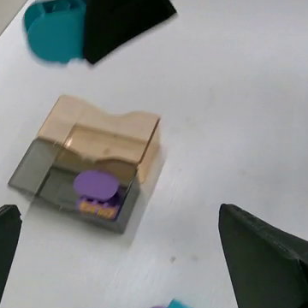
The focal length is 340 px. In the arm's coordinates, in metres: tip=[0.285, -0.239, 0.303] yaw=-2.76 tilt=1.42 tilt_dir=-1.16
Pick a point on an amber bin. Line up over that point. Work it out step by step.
Amber bin: pixel (110, 132)
Spot straight below the gripper: (167, 306)
Gap right in the image ≈ -0.076 m
Gap up in the image ≈ 0.267 m
Image right, in the arm's axes = (cos(yaw), sin(yaw)) = (cos(-2.76), sin(-2.76)) = (-0.928, -0.372)
Image up, in the arm's axes = (-sin(yaw), cos(yaw)) = (0.372, -0.928)
Move = gap right × image right + gap up × image up = -0.076 × (-0.928, -0.372) + 0.267 × (0.372, -0.928) = (0.170, -0.220) m
Target = tip + move = (0.285, -0.239) + (0.170, -0.220) = (0.455, -0.459) m
Length of the move = √(0.170² + (-0.220)²) = 0.278 m
Lined up before moving (within 0.02 m)? 0.278 ≥ 0.02, so no
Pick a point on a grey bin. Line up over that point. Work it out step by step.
Grey bin: pixel (37, 170)
Spot straight below the gripper: (167, 306)
Gap right in the image ≈ -0.178 m
Gap up in the image ≈ 0.191 m
Image right, in the arm's axes = (cos(yaw), sin(yaw)) = (cos(-2.76), sin(-2.76)) = (-0.928, -0.372)
Image up, in the arm's axes = (-sin(yaw), cos(yaw)) = (0.372, -0.928)
Move = gap right × image right + gap up × image up = -0.178 × (-0.928, -0.372) + 0.191 × (0.372, -0.928) = (0.236, -0.111) m
Target = tip + move = (0.285, -0.239) + (0.236, -0.111) = (0.521, -0.350) m
Length of the move = √(0.236² + (-0.111)²) = 0.261 m
Lined up before moving (within 0.02 m)? 0.261 ≥ 0.02, so no
